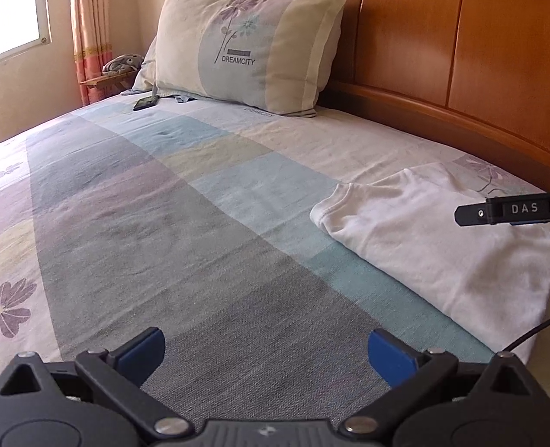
How far does the camera sit from the dark phone @ x=146, y=103?
Answer: approx. 99.4cm
I'd like the distance from the camera to the wooden headboard @ x=465, y=50.
Answer: approx. 51.5cm
What's the depth of pixel x=371, y=294 in this frame?
Answer: approx. 28.1cm
Which is farther from the spot the photo was taken from, the pillow @ x=244, y=46 or the bed @ x=184, y=206?
Answer: the pillow
Is pixel x=295, y=92 more in the foreground than pixel x=202, y=281?
Answer: no
Now find how far the pillow @ x=244, y=46 is from the wooden headboard @ x=465, y=50.
Answer: approx. 49.7cm
From the camera's point of view, how much farther is pixel x=30, y=91 than pixel x=191, y=336?
Answer: approx. 136.4cm
What is the Euclidean distance between the bed @ x=184, y=206 and the dark phone @ x=146, y=103?
Answer: approx. 77.2cm
